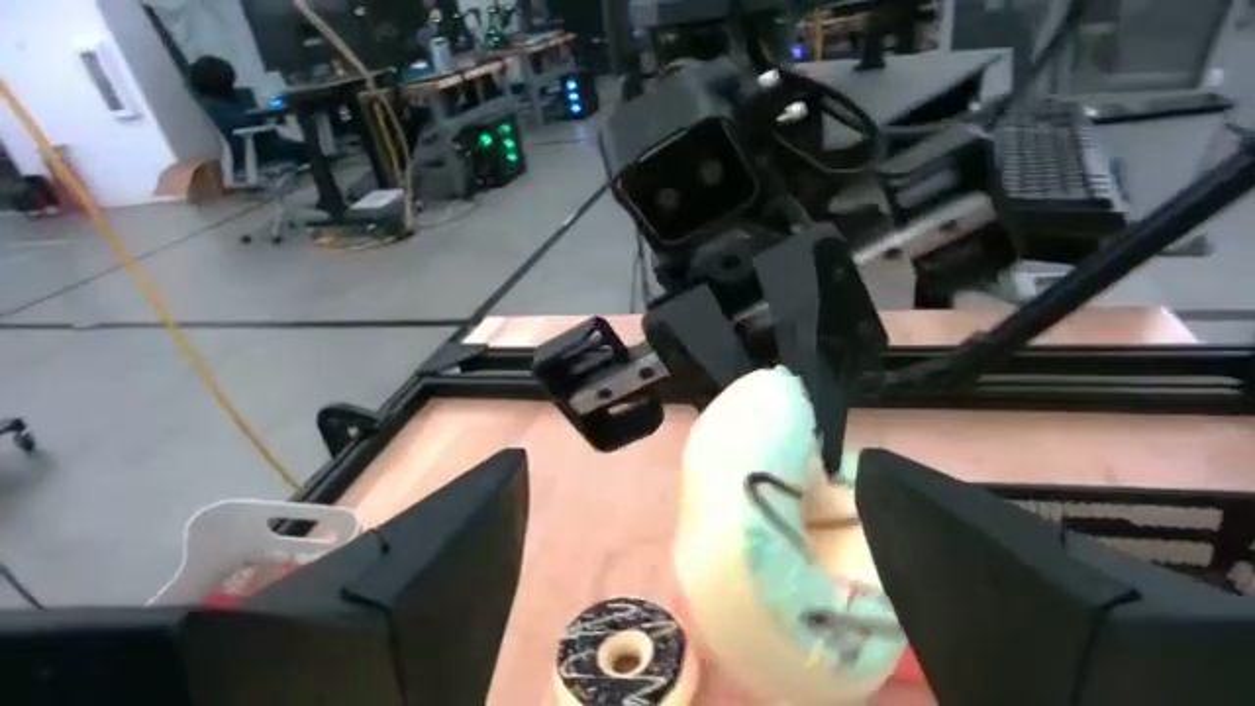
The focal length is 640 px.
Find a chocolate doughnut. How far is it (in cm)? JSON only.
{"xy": [624, 644], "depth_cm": 35.7}
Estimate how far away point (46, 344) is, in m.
3.366
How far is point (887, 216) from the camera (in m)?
0.221
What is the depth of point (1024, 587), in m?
0.068
